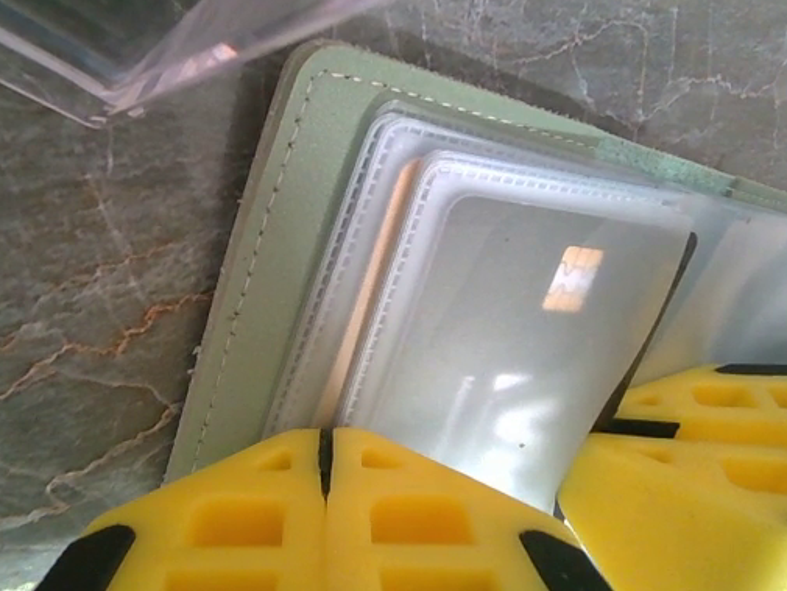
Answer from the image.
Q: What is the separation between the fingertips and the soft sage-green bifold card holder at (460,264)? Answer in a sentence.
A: The separation between the fingertips and the soft sage-green bifold card holder at (460,264) measures 3.6 centimetres.
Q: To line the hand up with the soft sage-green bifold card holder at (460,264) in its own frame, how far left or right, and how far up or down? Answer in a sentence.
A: The alignment correction needed for the soft sage-green bifold card holder at (460,264) in the end effector's frame is 2.0 centimetres to the right and 2.9 centimetres up.
